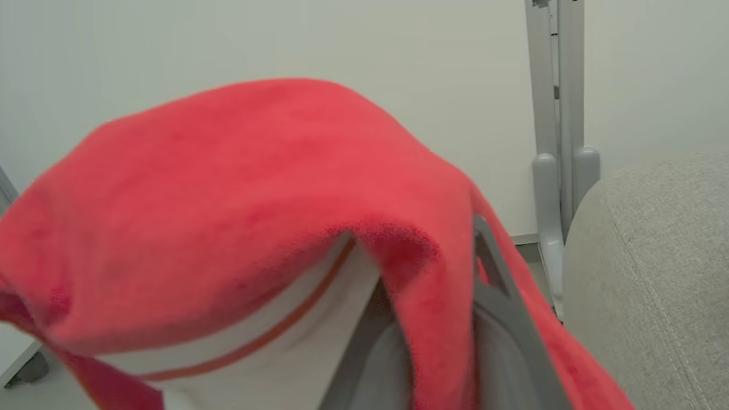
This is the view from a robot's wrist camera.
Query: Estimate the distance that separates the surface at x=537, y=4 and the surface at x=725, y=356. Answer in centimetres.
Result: About 52.2 cm, straight-line.
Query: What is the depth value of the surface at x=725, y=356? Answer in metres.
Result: About 0.253 m from the camera.
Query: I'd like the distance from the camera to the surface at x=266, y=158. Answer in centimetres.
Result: Roughly 9.3 cm from the viewpoint.
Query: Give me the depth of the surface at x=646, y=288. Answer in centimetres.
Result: The depth is 32.9 cm.
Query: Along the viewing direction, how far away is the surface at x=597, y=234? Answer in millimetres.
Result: The depth is 423 mm.
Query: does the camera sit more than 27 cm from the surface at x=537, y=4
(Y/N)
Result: Y
